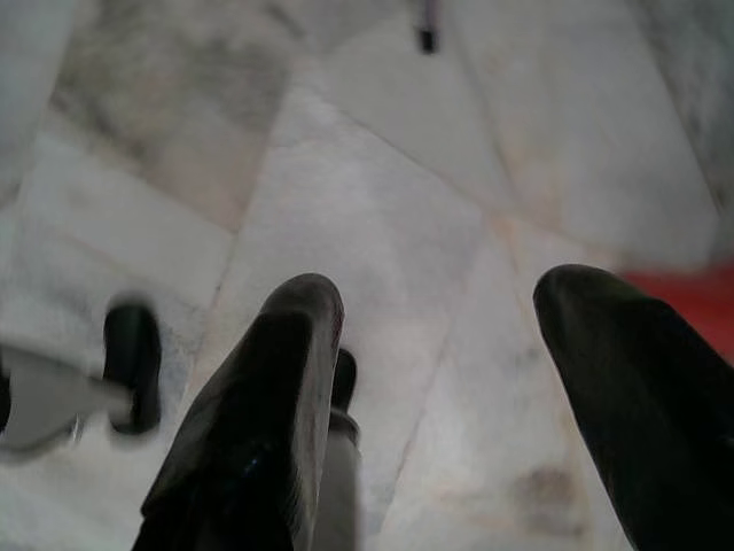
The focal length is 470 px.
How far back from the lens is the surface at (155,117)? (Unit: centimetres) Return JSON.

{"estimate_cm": 64.0}

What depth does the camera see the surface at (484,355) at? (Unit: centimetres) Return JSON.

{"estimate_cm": 65.7}

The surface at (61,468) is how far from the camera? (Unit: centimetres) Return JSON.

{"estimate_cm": 66.2}

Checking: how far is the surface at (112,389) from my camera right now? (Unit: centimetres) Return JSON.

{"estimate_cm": 54.6}

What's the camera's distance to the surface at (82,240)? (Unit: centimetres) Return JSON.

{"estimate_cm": 64.7}

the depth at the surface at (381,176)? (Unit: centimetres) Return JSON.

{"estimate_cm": 64.5}

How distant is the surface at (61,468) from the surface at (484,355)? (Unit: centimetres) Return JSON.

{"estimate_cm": 62.7}

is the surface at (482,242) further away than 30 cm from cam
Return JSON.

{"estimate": true}

